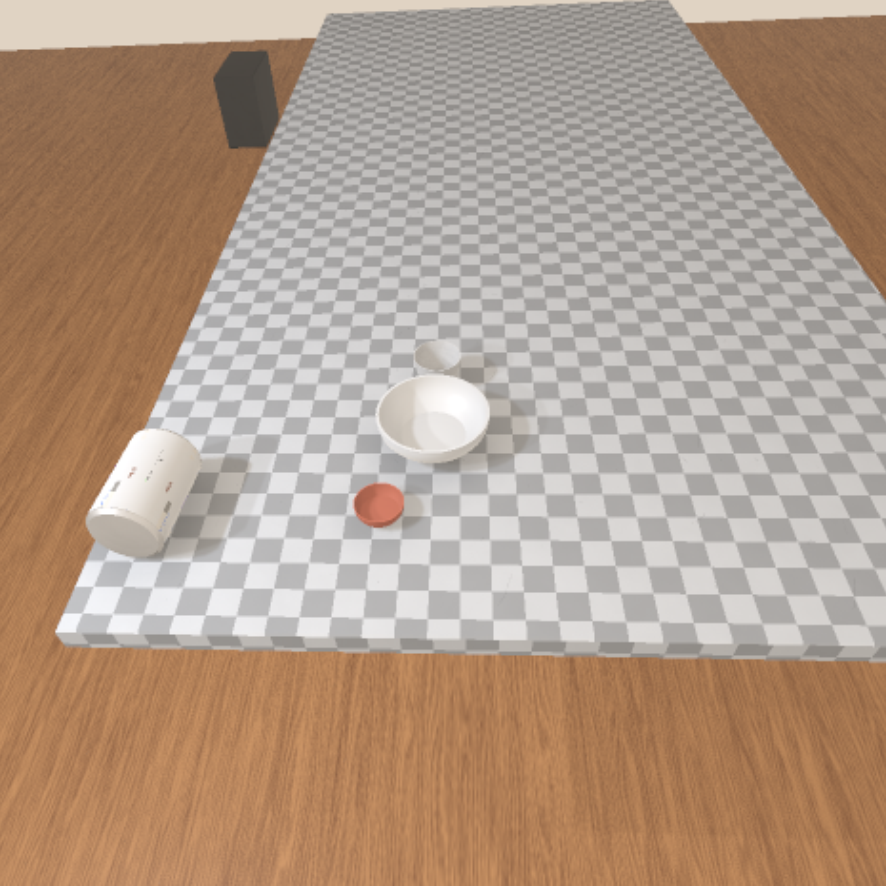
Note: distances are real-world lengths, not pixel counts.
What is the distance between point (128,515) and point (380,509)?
9 inches

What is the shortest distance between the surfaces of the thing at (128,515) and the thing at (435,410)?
7 inches

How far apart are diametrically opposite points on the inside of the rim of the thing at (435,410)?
5 inches

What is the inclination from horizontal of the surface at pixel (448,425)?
1°

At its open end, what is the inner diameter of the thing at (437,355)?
2 inches

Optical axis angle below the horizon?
46°

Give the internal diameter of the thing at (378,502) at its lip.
2 inches

